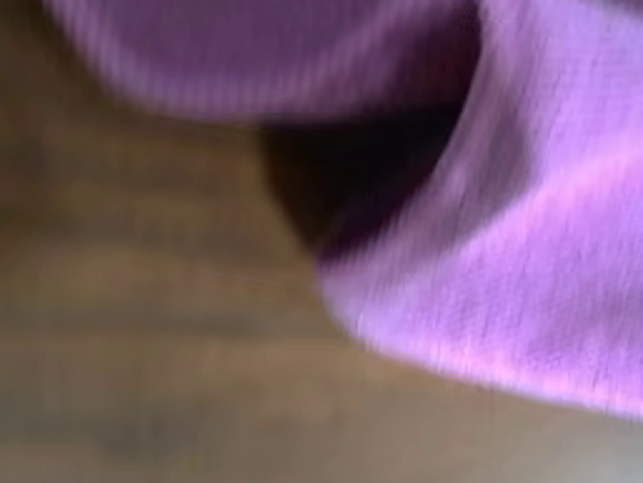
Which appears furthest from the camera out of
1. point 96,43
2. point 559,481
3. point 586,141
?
point 559,481

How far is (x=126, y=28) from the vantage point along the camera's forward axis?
0.140 metres

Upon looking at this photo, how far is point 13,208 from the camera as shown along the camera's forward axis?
5.31 inches

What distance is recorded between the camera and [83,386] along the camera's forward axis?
0.142 metres

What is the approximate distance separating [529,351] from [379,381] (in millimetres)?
36

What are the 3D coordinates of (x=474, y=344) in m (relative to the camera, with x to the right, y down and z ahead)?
(0.034, 0.022, 0.174)

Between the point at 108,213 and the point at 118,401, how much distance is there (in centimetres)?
3.2

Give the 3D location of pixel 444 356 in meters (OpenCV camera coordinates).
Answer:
(0.027, 0.025, 0.172)

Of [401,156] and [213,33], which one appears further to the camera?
[401,156]

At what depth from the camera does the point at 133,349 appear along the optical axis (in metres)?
0.147

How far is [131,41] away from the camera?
141 millimetres

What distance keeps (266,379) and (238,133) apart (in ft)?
0.155

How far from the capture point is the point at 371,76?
15.0 cm

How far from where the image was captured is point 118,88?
0.465 ft

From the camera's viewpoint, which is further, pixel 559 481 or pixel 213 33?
pixel 559 481

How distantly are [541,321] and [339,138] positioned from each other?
0.213ft

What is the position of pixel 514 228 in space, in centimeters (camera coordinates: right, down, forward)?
(4.3, -0.3, 17.7)

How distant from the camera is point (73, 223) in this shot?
140 millimetres

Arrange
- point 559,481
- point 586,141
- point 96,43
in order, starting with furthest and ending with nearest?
point 559,481 → point 586,141 → point 96,43

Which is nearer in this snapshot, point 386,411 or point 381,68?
point 381,68

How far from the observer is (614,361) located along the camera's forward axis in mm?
198

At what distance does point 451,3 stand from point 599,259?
85 mm

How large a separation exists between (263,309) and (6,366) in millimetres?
46
